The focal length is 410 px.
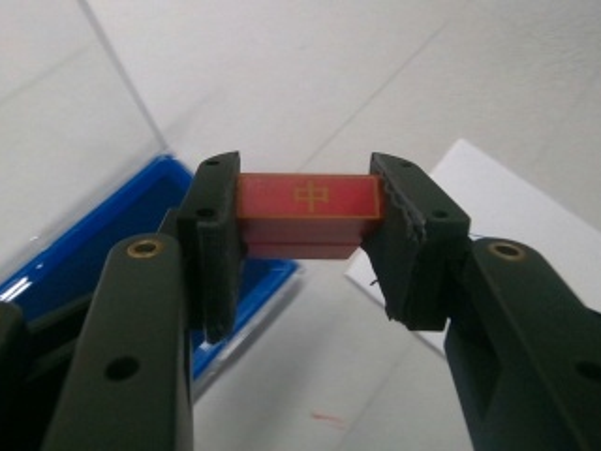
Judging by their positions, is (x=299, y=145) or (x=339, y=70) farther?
(x=339, y=70)

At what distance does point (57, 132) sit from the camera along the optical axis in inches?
8.07

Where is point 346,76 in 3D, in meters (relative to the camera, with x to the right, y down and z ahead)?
(0.026, -0.087, 0.241)

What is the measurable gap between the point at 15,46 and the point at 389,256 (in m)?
0.25

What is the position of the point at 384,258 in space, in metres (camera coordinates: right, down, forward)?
(0.020, 0.008, 0.101)

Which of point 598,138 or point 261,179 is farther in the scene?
point 598,138

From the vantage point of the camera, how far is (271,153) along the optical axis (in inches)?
8.41

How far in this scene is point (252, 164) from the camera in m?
0.21

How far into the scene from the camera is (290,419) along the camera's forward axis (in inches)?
6.39

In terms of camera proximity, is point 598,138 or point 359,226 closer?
point 359,226

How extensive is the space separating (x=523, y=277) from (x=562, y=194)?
0.18m

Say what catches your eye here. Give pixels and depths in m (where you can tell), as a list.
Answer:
- plain white paper (536, 233): 0.210 m
- small red block (305, 215): 0.101 m
- glossy blue tray (111, 233)
- tabletop (459, 85): 0.247 m

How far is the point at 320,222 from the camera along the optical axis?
4.05 inches

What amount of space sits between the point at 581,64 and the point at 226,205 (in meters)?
0.28

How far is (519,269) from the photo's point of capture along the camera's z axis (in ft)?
0.24

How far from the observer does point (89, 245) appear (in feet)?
0.55

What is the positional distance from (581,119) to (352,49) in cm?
14.0

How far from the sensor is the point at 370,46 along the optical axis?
25.3 centimetres
